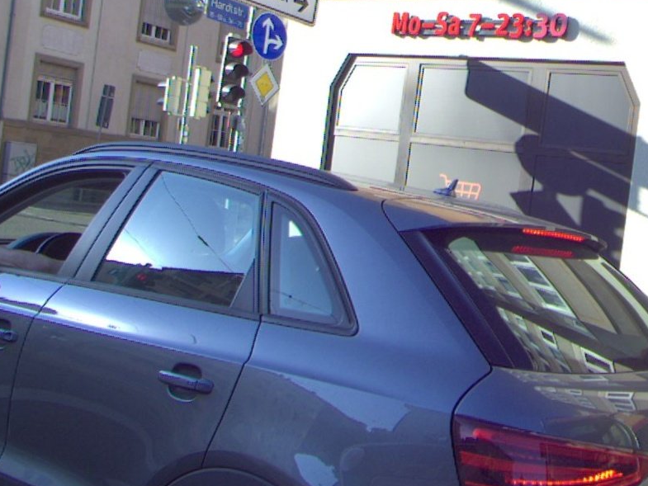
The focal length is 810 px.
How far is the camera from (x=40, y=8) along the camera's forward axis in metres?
27.9

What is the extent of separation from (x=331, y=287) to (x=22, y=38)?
87.2 ft

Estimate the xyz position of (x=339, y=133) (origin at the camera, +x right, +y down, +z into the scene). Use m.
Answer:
(0.26, -1.58, 12.44)

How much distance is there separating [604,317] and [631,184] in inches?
289

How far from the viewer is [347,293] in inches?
135

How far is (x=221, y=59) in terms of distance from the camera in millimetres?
33040

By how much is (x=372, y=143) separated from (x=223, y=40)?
2228 cm

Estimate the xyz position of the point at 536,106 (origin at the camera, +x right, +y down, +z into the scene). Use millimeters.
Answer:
(2718, -1694, 10142)

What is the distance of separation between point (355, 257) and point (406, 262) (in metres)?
0.15

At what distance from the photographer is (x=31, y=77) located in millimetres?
27997

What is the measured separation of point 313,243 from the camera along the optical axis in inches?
93.4

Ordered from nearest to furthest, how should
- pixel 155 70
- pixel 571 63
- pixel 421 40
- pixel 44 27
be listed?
pixel 571 63 < pixel 421 40 < pixel 44 27 < pixel 155 70

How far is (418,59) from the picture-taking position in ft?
37.5

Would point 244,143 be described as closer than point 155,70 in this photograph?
No

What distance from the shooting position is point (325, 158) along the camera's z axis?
12618mm

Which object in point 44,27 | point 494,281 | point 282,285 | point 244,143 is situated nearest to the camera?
point 494,281

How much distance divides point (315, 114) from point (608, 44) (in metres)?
4.82

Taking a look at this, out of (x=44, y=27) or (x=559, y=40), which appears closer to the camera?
(x=559, y=40)

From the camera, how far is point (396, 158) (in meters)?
11.7

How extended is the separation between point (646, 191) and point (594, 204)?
718 millimetres

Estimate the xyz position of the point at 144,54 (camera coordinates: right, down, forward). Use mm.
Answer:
(-6024, -6403, 30482)

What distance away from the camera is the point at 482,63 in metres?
10.7
